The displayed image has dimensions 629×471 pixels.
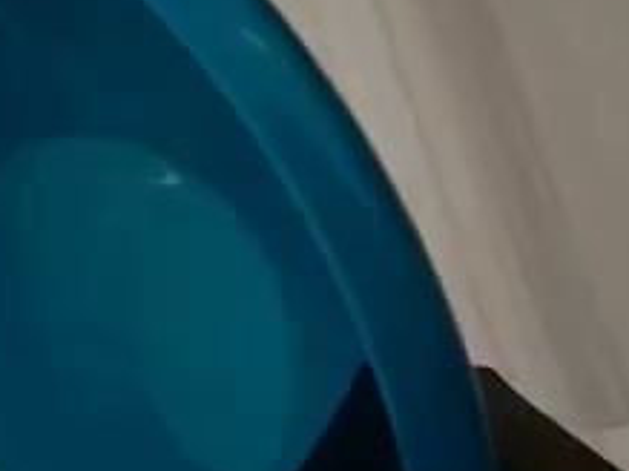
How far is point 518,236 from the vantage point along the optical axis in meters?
0.281

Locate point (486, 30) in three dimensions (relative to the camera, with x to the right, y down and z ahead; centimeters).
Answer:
(5.2, -6.2, 27.9)

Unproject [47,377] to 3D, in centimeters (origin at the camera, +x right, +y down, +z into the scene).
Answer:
(-4.3, 2.3, 15.2)

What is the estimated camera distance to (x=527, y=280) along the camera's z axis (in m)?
0.280

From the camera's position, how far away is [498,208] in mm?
287

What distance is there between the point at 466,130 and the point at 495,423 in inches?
8.60

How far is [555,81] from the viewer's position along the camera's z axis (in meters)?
0.258

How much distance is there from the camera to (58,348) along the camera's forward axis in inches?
5.93

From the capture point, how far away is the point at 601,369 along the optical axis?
0.260 meters

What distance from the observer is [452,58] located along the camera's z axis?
0.968 ft

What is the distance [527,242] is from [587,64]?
5.8 cm

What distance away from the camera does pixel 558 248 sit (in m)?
0.267

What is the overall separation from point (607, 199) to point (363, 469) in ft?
0.623

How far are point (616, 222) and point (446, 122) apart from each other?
75 mm

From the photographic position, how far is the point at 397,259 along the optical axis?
0.256 ft

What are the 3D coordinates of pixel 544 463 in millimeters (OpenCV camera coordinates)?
(20, 19, 77)
